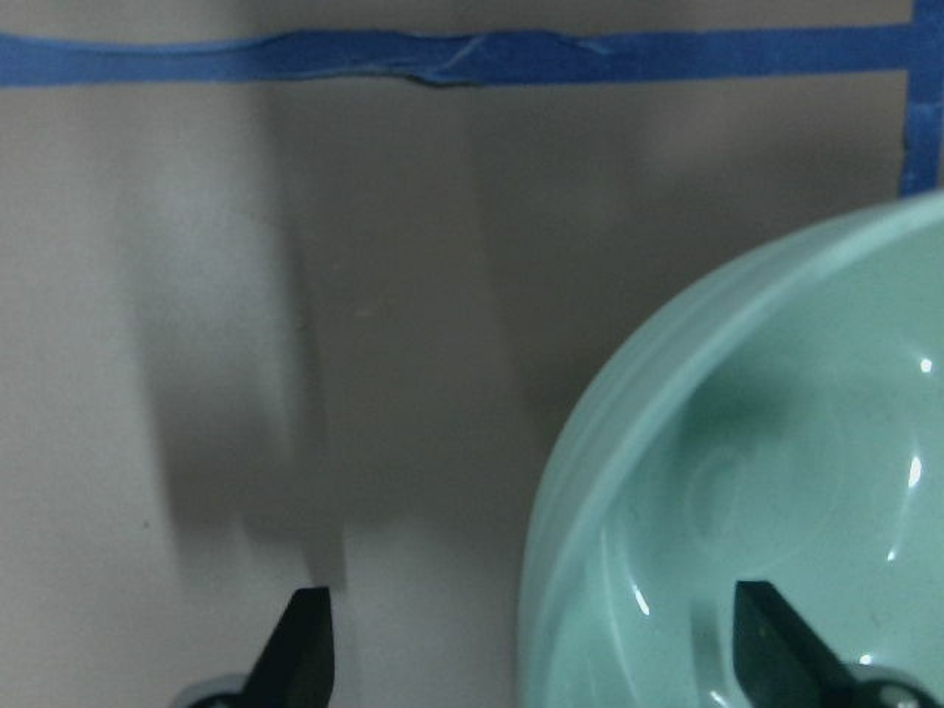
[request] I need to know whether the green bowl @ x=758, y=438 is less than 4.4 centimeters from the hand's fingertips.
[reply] no
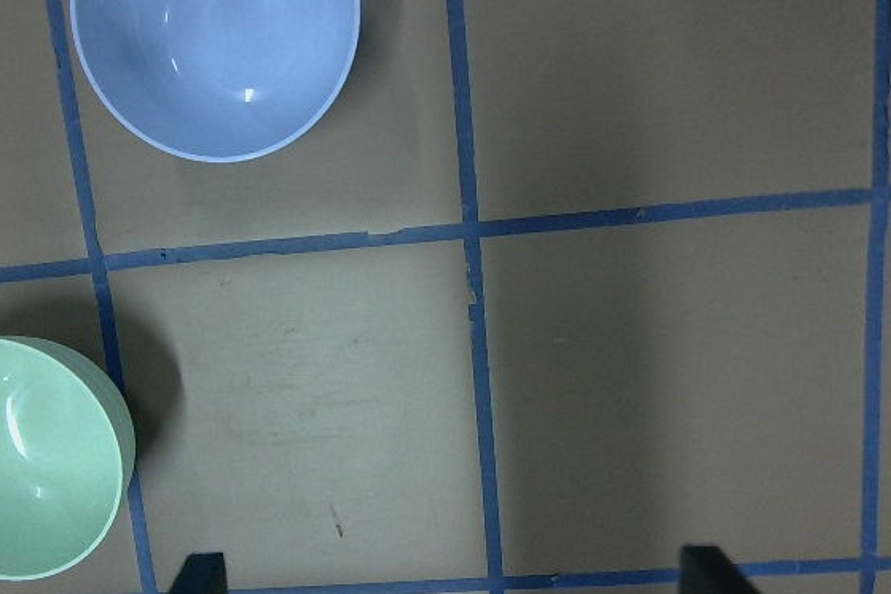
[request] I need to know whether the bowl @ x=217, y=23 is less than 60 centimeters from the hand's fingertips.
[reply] yes
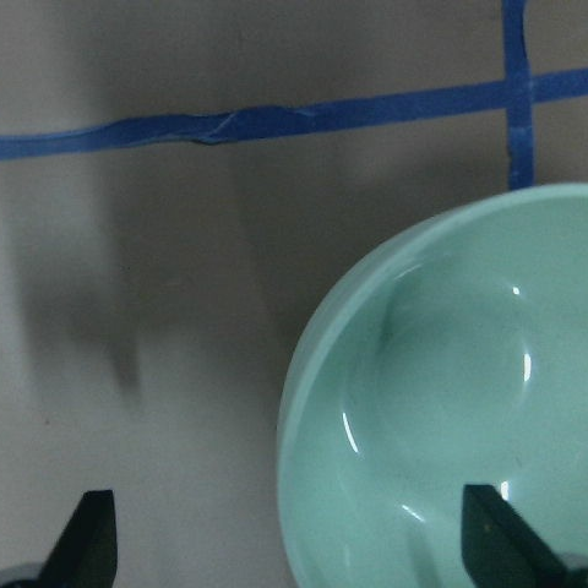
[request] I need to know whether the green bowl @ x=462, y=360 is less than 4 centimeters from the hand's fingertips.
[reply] no
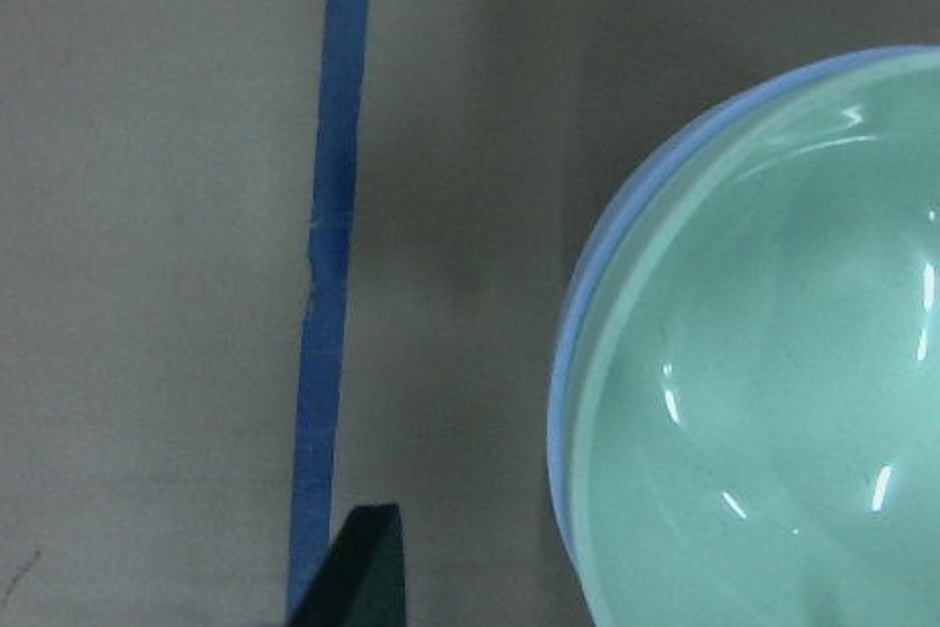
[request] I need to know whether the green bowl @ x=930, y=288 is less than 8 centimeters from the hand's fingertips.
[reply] no
